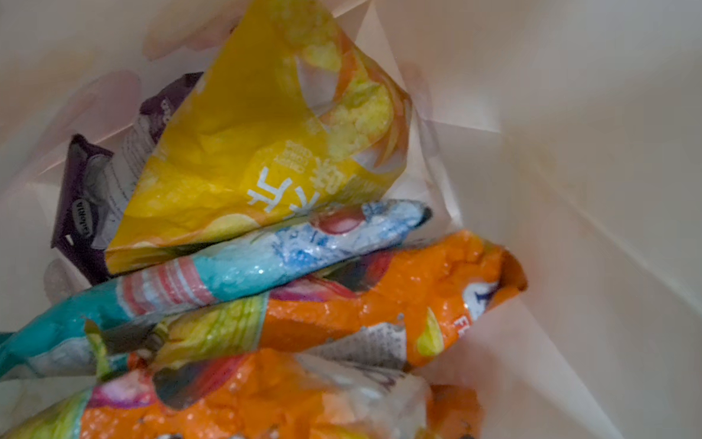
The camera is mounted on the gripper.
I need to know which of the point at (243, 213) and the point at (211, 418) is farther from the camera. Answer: Of the pair the point at (243, 213) and the point at (211, 418), the one farther out is the point at (243, 213).
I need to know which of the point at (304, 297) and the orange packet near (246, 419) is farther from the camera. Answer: Of the pair the point at (304, 297) and the orange packet near (246, 419), the one farther out is the point at (304, 297).
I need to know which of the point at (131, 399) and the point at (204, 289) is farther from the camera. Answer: Of the pair the point at (131, 399) and the point at (204, 289), the one farther out is the point at (204, 289).
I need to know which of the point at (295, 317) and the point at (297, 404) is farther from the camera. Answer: Of the pair the point at (295, 317) and the point at (297, 404), the one farther out is the point at (295, 317).
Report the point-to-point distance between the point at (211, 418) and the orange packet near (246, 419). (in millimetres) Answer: Going straight from the point at (211, 418) to the orange packet near (246, 419) covers 9 millimeters.
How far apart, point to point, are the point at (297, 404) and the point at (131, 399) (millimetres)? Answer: The vector from the point at (297, 404) to the point at (131, 399) has a length of 46 millimeters.
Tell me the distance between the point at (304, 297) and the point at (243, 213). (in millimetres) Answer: The vector from the point at (304, 297) to the point at (243, 213) has a length of 40 millimeters.
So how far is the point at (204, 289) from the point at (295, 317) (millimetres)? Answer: Measured in 3D, the distance from the point at (204, 289) to the point at (295, 317) is 38 millimeters.
